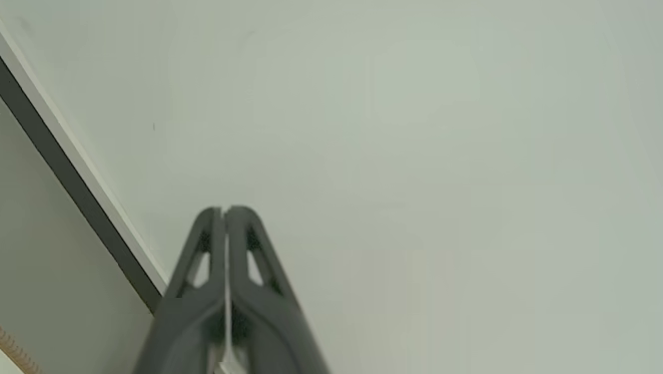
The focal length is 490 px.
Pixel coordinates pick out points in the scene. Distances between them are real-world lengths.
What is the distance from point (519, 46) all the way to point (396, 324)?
0.52 meters

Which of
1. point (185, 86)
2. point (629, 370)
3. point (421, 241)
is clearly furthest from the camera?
point (629, 370)

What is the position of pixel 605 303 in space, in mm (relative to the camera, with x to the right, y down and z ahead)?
(442, 191, 914)

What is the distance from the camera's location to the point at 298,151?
0.73m

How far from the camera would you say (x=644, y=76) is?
0.69m

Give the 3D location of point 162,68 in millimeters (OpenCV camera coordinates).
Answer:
(-228, -165, 641)

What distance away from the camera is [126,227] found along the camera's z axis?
78.2 cm

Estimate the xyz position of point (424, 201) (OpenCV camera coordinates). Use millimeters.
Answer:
(135, 20, 786)

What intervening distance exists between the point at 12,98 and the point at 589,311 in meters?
0.99

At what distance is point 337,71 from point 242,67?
125 mm

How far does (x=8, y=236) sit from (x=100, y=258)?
20.6 centimetres

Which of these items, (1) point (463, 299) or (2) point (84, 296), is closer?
(2) point (84, 296)

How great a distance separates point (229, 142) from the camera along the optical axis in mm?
711

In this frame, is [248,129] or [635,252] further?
[635,252]

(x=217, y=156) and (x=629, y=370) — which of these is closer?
(x=217, y=156)

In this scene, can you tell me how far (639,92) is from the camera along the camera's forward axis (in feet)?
2.31

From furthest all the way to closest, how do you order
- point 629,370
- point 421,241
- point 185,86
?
point 629,370, point 421,241, point 185,86

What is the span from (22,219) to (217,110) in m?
0.33

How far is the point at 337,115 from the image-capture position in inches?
27.46

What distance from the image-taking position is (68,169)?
714 mm

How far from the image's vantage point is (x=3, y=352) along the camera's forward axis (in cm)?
39.4

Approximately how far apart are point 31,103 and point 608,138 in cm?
80.3

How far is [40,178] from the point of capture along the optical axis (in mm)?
685
